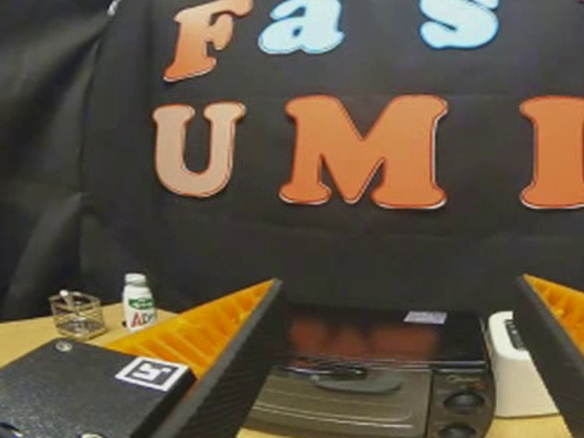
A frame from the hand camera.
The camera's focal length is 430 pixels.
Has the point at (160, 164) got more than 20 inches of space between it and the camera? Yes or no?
yes
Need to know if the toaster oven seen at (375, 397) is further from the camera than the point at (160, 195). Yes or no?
no
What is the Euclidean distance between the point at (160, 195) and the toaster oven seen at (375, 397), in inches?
~35.7 inches
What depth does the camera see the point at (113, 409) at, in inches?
~3.1 inches
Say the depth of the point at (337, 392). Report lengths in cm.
~42.4 centimeters
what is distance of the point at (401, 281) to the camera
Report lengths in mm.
~899 millimeters
